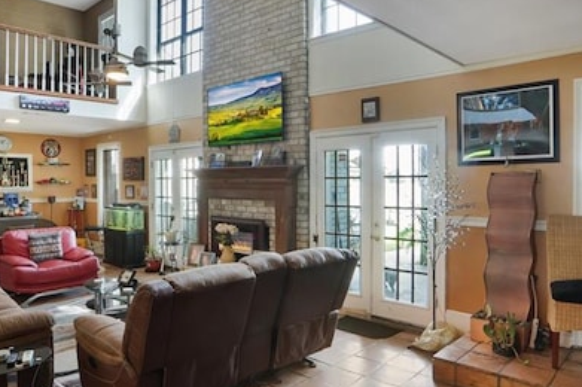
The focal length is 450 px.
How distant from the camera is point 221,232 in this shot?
21.0 feet

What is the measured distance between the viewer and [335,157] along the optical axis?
5272mm

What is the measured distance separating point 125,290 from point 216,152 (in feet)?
8.86

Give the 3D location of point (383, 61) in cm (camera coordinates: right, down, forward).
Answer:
(96, -139, 479)

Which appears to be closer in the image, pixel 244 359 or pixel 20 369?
pixel 20 369

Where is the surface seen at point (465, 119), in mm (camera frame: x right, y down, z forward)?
(1612, -688, 4275)

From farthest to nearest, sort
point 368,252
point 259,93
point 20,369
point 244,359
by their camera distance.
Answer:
point 259,93 > point 368,252 > point 244,359 > point 20,369

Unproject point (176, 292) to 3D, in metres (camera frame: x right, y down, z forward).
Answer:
(-0.63, 0.54, 2.41)

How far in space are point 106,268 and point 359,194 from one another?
4786 mm

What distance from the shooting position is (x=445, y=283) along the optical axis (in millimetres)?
4422

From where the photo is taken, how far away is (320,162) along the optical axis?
537cm

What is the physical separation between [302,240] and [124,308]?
2.18 meters

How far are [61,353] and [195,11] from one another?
5613 mm

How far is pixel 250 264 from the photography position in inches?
115

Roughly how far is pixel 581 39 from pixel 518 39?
1.56ft

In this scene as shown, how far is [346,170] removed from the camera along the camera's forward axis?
204 inches

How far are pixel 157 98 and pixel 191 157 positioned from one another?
1.35 m

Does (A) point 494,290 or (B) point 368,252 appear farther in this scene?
(B) point 368,252

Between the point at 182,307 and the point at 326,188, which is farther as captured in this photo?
the point at 326,188

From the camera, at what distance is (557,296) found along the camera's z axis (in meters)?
3.32

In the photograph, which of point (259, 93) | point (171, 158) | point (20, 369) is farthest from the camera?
point (171, 158)

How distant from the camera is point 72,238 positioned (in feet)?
20.1

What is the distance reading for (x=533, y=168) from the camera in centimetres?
395
